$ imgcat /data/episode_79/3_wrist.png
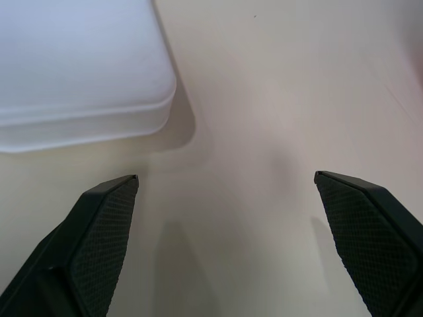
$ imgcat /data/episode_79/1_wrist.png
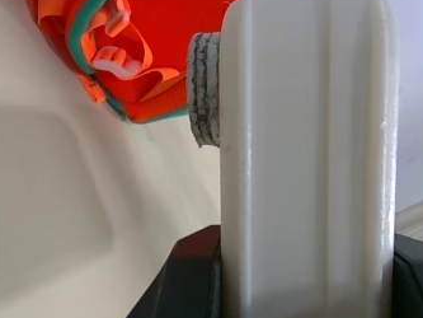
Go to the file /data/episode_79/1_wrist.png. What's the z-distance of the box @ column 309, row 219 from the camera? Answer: 0.073 m
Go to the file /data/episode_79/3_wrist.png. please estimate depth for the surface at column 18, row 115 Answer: 0.088 m
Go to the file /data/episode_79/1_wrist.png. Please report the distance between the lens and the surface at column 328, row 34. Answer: 0.077 m
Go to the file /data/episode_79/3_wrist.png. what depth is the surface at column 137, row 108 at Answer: 0.102 m
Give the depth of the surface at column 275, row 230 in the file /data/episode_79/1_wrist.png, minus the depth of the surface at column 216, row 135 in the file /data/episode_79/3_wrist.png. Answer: -0.070 m
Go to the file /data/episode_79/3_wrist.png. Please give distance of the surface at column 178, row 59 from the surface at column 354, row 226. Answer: 0.131 m
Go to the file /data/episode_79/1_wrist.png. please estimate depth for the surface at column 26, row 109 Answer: 0.260 m
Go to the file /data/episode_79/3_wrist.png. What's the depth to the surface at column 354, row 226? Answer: 0.076 m
